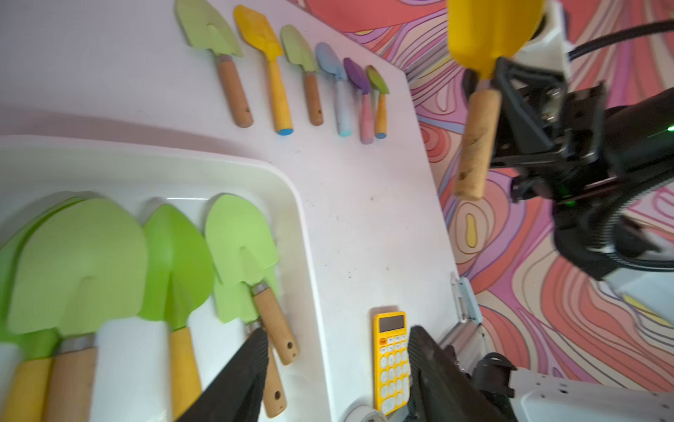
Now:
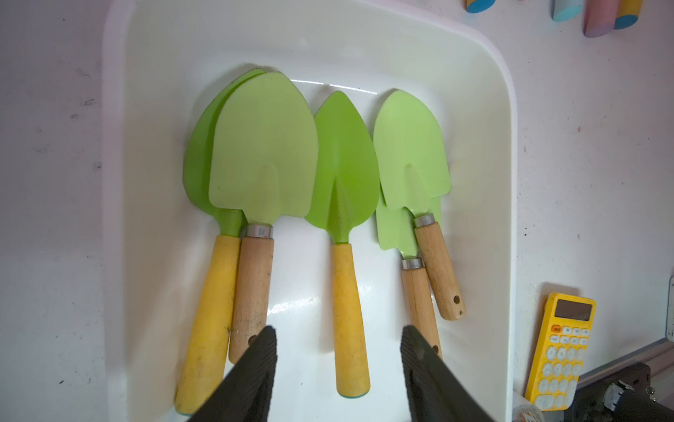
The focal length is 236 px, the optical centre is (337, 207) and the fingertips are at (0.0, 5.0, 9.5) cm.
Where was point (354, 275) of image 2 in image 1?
[192, 355]
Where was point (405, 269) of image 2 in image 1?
[248, 333]
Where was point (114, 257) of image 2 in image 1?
out of view
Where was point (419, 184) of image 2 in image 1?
[253, 260]
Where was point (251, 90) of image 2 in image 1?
[66, 218]
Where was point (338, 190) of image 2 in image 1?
[174, 282]
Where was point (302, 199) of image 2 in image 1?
[131, 300]
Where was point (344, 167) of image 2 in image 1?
[178, 262]
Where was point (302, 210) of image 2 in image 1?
[133, 309]
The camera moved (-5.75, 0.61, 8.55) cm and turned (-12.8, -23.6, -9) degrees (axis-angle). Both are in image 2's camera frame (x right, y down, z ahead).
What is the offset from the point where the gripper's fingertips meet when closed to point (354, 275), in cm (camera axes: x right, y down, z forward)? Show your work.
In image 1: (192, 355)
Lens distortion: small
Corrected for the turn = (192, 355) rotated by (12.8, 23.6, 9) degrees = (298, 263)
Disparity in x = 298 − 354 = -56 px
Pixels from centre = 298 − 337 = -39 px
Depth = (focal length × move right − pixels from centre × move ahead) ÷ disparity = (236 × (-5.75) − (-39) × 8.55) ÷ (-56) = (-1357 − (-333.45)) ÷ (-56) = -1023.55 ÷ (-56) = 18.3 cm
Right of the camera ≈ 1.3 cm
Down from the camera ≈ 4.9 cm
From the fingertips = (right, down, depth) − fingertips = (1.3, 4.9, 18.3) − (0.0, 5.0, 9.5) = (1.3, -0.1, 8.8) cm
Between the fingers? no
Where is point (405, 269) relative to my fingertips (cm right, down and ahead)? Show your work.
In image 1: (248, 333)
Lens distortion: small
Corrected for the turn = (248, 333) rotated by (12.8, 23.6, 9) degrees = (340, 259)
Disparity in x = 340 − 405 = -65 px
Pixels from centre = 340 − 337 = 3 px
Depth = (focal length × move right − pixels from centre × move ahead) ÷ disparity = (236 × (-5.75) − 3 × 8.55) ÷ (-65) = (-1357 − 25.65) ÷ (-65) = -1382.65 ÷ (-65) = 21.3 cm
Right of the camera ≈ 6.2 cm
Down from the camera ≈ 5.2 cm
From the fingertips = (right, down, depth) − fingertips = (6.2, 5.2, 21.3) − (0.0, 5.0, 9.5) = (6.2, 0.2, 11.8) cm
Between the fingers? no
